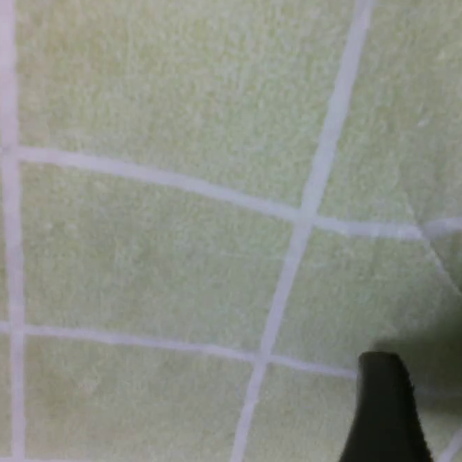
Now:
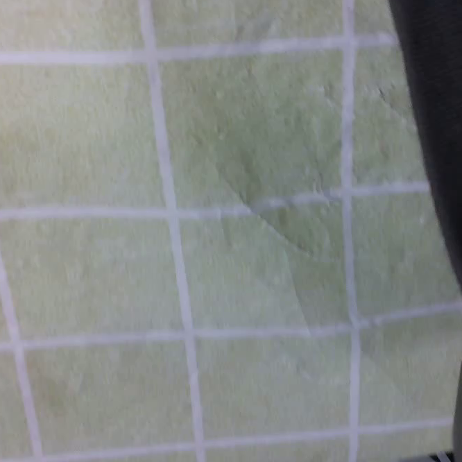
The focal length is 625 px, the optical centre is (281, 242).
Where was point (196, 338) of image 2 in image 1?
[270, 365]
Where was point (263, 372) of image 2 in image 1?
[342, 416]
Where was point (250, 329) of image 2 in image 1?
[346, 369]
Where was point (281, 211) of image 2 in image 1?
[456, 235]
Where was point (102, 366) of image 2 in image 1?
[132, 374]
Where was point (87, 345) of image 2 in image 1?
[118, 347]
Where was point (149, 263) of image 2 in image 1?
[241, 267]
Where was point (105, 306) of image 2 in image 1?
[160, 307]
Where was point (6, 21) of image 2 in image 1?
out of view
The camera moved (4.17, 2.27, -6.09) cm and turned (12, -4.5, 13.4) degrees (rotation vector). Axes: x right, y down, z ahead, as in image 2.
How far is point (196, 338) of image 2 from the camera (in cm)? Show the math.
In image 1: (270, 365)
Lens distortion: small
Without the rotation = (270, 365) rotated by (-12, 4.5, -13.4) degrees = (367, 502)
Disparity in x = 367 − 196 = 171 px
Pixels from centre = 367 − 281 = 86 px
Depth = (focal length × move right − pixels from centre × move ahead) ÷ disparity = (625 × 4.17 − 86 × (-6.09)) ÷ 171 = (2606.25 − (-523.74)) ÷ 171 = 3129.99 ÷ 171 = 18.3 cm
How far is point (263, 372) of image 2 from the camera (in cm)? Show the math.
In image 1: (342, 416)
Lens distortion: small
Without the rotation = (342, 416) rotated by (-12, 4.5, -13.4) degrees = (458, 543)
Disparity in x = 458 − 263 = 195 px
Pixels from centre = 458 − 281 = 177 px
Depth = (focal length × move right − pixels from centre × move ahead) ÷ disparity = (625 × 4.17 − 177 × (-6.09)) ÷ 195 = (2606.25 − (-1077.93)) ÷ 195 = 3684.18 ÷ 195 = 18.9 cm
